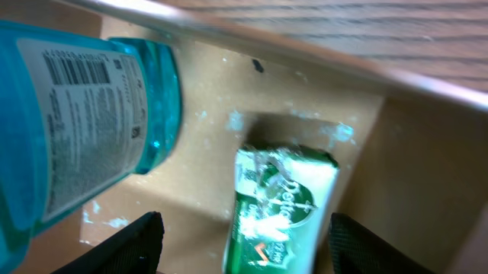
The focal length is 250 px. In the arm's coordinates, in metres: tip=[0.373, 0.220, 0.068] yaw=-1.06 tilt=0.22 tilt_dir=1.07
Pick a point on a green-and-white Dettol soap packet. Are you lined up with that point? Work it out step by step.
Green-and-white Dettol soap packet: at (285, 174)
Spot straight below the gripper: (251, 178)
Gap right in the image ≈ 0.019 m
Gap up in the image ≈ 0.004 m
Image right, in the arm's axes = (cos(yaw), sin(yaw)) = (cos(-1.06), sin(-1.06)) = (0.489, -0.872)
Image up, in the arm's axes = (-sin(yaw), cos(yaw)) = (0.872, 0.489)
Move = gap right × image right + gap up × image up = 0.019 × (0.489, -0.872) + 0.004 × (0.872, 0.489) = (0.013, -0.015) m
Goal = tip + move = (0.373, 0.220) + (0.013, -0.015) = (0.386, 0.205) m
Distance to move = √(0.013² + (-0.015)²) = 0.01985 m
Lined up (within 0.02 m)? 0.01985 < 0.02, so yes
